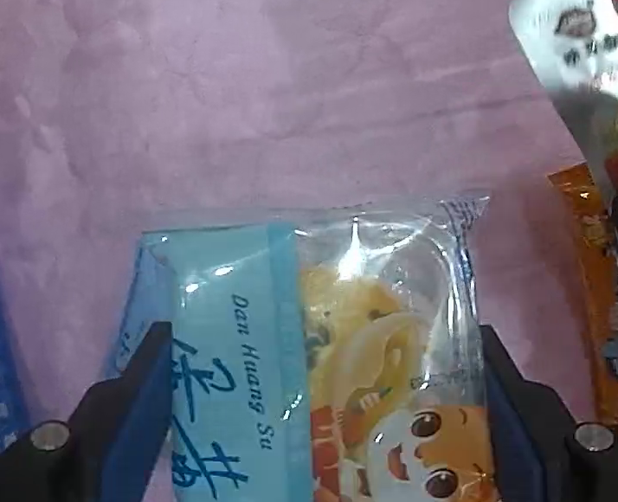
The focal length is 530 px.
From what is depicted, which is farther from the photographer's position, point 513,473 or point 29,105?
point 29,105

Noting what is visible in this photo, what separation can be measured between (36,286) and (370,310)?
134 mm

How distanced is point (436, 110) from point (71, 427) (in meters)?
0.164

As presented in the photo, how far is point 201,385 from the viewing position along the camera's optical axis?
0.104 metres

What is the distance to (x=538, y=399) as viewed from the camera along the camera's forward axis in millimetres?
87

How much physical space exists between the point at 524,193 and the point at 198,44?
138 mm

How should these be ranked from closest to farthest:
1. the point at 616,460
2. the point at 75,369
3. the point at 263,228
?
the point at 616,460, the point at 263,228, the point at 75,369

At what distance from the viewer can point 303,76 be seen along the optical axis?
19.1cm

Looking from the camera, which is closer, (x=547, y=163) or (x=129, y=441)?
(x=129, y=441)

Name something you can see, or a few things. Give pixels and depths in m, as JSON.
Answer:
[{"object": "orange packet", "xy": [596, 305], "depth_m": 0.167}, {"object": "pink quilted cloth", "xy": [224, 2], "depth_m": 0.194}]

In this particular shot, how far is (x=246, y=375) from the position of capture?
10.5 cm

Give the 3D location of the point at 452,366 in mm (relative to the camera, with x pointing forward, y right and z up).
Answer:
(105, 29, -24)

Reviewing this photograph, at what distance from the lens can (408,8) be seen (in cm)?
19.5

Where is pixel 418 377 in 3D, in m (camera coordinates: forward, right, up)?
(0.104, 0.022, -0.026)

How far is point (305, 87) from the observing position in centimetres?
19.1

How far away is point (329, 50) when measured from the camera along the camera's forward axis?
0.193 meters

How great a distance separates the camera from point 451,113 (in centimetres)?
19.1

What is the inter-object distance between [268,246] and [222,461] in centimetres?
4.7
